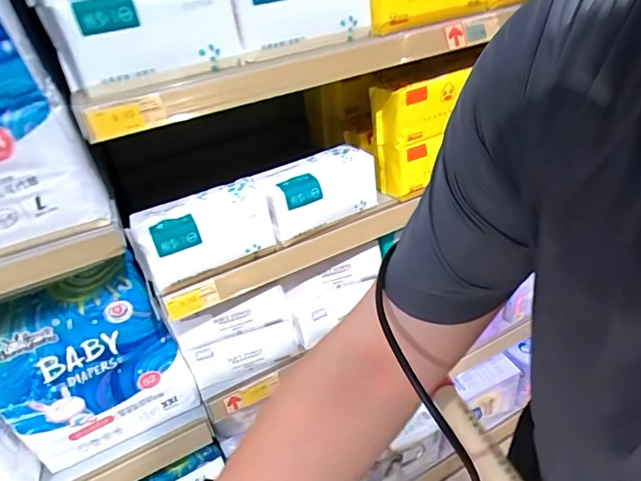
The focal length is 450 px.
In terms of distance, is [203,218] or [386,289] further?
[203,218]

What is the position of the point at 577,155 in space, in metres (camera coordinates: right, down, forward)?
(0.116, -0.038, 0.201)

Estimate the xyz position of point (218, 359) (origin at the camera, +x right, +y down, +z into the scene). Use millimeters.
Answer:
(-191, 223, 858)

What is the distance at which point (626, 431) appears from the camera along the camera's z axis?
0.236 meters

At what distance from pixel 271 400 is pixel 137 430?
26.42 inches

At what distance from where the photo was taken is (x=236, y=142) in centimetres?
102.7

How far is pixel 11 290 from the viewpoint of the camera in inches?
23.30

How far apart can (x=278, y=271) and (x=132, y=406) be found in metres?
0.377

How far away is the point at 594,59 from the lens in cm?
19.5

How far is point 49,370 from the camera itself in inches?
29.04

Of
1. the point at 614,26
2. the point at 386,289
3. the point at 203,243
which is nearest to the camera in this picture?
the point at 614,26

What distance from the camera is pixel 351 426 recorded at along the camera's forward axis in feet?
1.024

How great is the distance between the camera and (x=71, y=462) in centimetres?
83.9

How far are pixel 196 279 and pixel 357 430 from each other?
18.36 inches

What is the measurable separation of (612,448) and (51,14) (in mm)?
666

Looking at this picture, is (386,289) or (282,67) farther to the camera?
(282,67)

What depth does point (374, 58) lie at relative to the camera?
671 millimetres

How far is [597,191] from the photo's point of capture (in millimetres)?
196

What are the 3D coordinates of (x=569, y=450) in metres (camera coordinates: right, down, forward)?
(0.167, 0.141, 0.298)

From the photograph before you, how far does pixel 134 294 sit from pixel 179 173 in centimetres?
37.9

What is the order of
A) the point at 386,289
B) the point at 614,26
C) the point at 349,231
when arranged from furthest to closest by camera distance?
the point at 349,231, the point at 386,289, the point at 614,26

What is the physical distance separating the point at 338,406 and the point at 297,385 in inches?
1.28

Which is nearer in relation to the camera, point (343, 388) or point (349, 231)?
point (343, 388)
